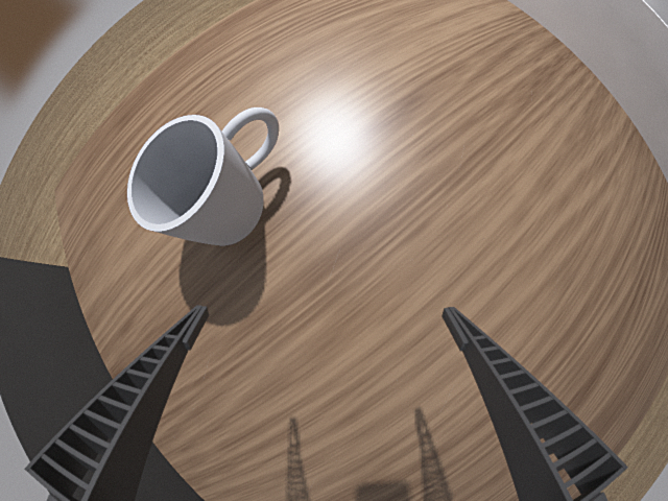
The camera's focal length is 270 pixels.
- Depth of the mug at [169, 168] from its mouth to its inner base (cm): 8.8
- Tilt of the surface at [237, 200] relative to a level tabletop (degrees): 88
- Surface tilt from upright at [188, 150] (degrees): 2
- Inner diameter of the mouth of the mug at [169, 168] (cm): 7.9
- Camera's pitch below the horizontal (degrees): 81
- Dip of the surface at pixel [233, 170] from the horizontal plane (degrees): 89
